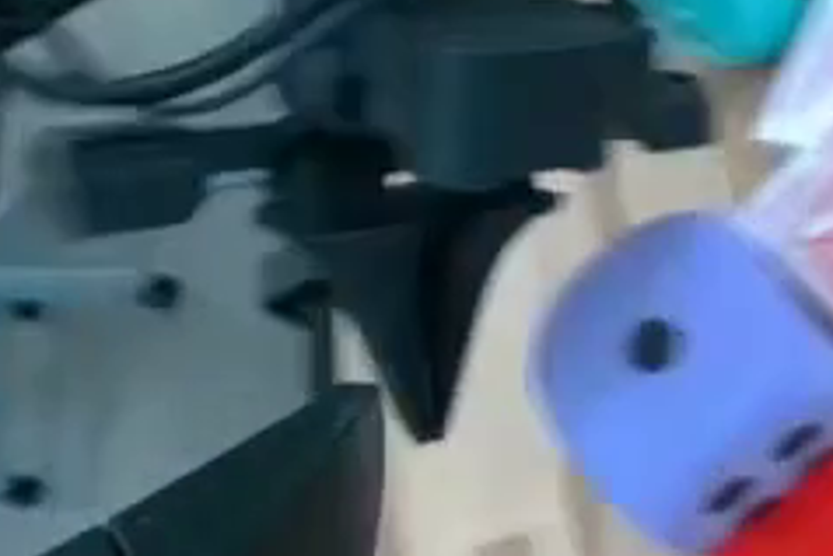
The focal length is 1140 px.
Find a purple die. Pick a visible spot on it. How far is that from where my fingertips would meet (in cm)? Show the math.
Where the fingertips would meet: pixel (697, 437), depth ≈ 10.9 cm
Purple die: pixel (705, 389), depth ≈ 31.7 cm
Forward = object depth − fingertip depth = 31.7 − 10.9 = 20.8 cm
Right of the fingertips ≈ 2.2 cm
Down from the fingertips ≈ 2.2 cm
Straight-line distance = √(forward² + right² + down²) = √(20.8² + 2.2² + 2.2²) = 21.0 cm
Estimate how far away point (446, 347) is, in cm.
31.6
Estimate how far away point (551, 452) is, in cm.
42.5
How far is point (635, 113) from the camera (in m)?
0.252
